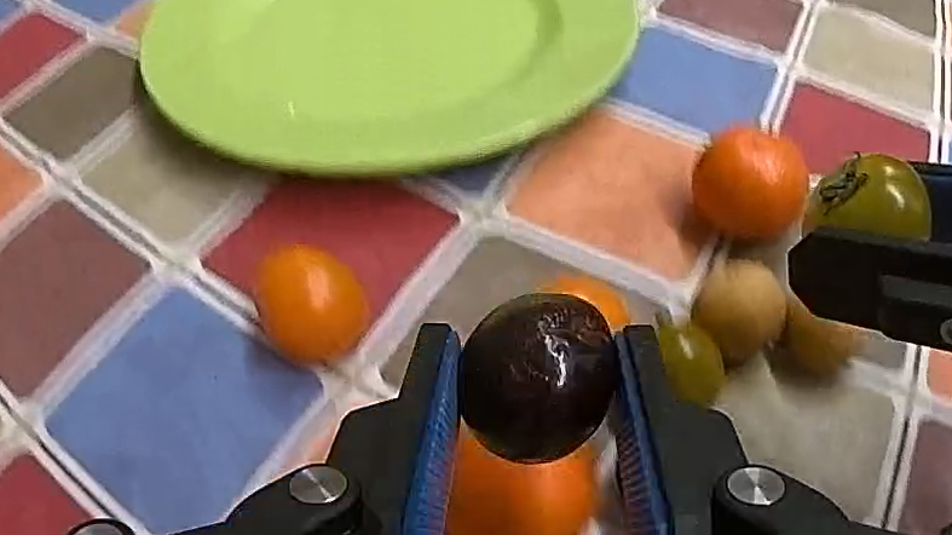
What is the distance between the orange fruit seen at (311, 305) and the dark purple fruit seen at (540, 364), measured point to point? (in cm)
10.3 centimeters
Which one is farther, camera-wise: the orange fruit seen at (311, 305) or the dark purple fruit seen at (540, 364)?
the orange fruit
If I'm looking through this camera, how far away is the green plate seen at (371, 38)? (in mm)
321 millimeters
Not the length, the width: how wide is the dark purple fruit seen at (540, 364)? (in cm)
2.4 centimeters
